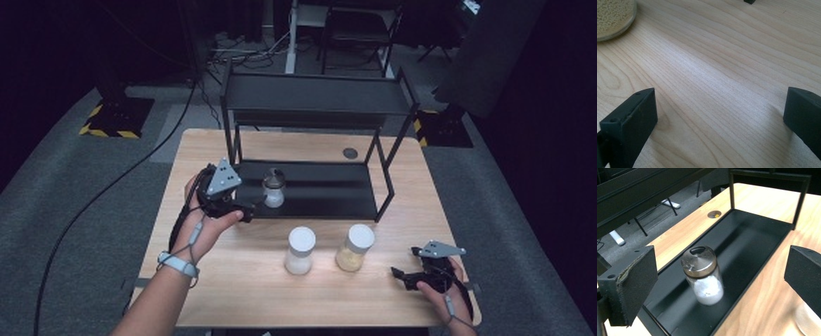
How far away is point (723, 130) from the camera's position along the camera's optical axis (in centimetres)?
7.9

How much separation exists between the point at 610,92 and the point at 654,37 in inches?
1.93

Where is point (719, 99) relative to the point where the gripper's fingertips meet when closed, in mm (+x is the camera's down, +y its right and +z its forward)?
(2, 0, -25)

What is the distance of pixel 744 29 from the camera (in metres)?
0.12

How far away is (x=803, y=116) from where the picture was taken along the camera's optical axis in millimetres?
63

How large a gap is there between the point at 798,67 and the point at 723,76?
0.05 m

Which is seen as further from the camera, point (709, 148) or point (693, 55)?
point (693, 55)

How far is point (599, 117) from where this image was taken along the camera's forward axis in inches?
3.23

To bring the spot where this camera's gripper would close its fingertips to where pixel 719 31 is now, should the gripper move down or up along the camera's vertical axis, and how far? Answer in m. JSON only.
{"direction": "up", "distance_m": 0.046}

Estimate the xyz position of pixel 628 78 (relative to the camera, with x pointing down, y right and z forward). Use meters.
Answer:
(-0.004, -0.051, 0.094)

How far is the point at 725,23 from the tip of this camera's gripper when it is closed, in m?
0.05

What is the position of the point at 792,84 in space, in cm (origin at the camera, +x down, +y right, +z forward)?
(0.1, 5.0, 9.2)

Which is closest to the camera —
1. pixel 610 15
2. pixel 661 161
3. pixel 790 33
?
pixel 661 161

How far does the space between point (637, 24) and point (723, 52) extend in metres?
0.07

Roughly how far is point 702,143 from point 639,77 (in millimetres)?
56

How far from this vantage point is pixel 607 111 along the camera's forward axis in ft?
0.28

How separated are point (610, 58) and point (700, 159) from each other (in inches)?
3.46

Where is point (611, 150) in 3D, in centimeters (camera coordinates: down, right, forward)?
(2.1, -3.1, 4.7)

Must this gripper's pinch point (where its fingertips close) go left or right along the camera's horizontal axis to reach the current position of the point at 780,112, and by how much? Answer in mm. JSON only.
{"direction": "right", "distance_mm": 33}

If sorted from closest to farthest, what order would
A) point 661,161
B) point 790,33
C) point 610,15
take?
point 661,161
point 610,15
point 790,33

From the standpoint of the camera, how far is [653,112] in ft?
0.23

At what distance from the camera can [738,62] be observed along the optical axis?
10.0 cm

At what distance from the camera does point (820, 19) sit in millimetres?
121

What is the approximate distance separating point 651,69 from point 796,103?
0.08 meters

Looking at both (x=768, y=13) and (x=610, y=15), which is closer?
(x=610, y=15)

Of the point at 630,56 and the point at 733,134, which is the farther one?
the point at 630,56

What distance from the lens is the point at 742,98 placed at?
3.46 inches
